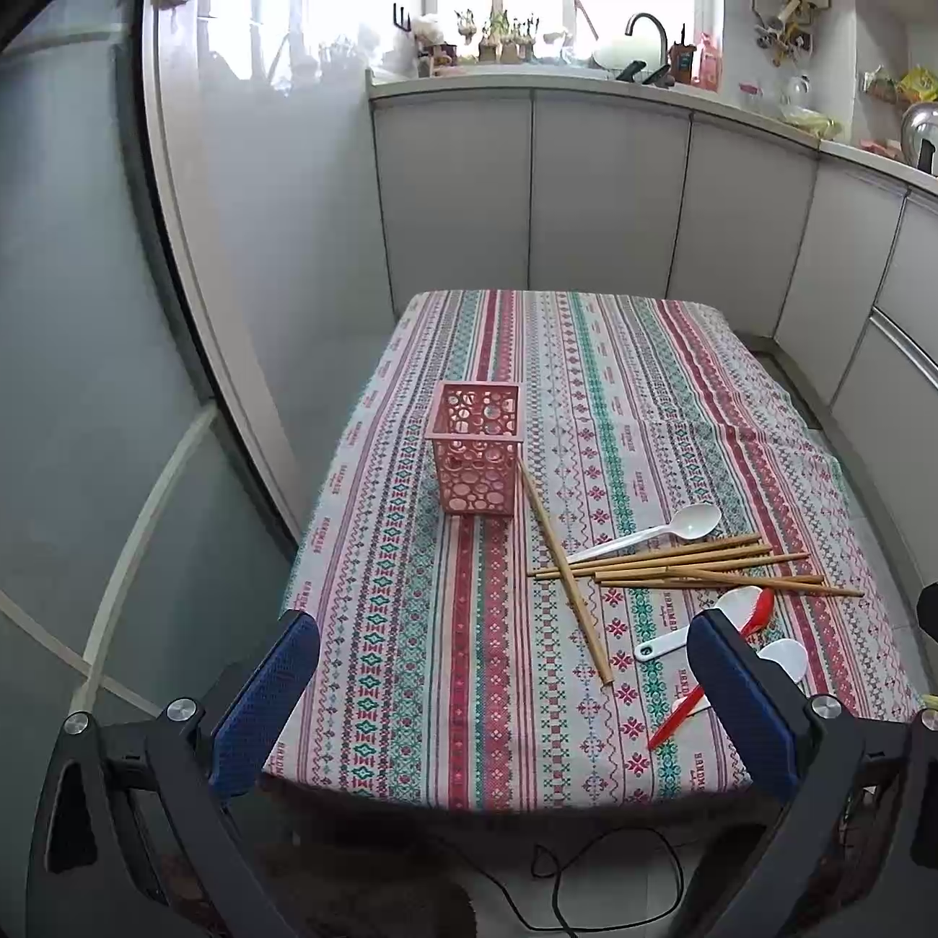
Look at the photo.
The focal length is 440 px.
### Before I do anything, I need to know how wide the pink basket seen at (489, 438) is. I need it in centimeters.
approx. 6.8 centimeters

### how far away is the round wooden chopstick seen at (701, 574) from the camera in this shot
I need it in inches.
approx. 14.2 inches

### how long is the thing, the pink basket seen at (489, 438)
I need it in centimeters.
approx. 12.1 centimeters

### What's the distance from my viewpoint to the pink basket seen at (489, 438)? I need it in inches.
approx. 13.4 inches

